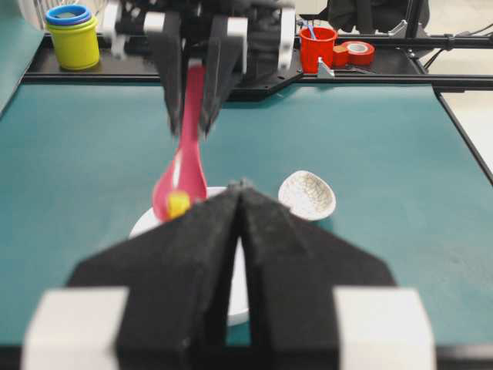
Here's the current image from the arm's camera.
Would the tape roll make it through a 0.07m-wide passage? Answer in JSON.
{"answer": true}

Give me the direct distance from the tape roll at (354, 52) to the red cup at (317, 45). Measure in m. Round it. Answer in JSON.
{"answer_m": 0.08}

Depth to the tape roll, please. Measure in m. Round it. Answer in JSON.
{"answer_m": 0.83}

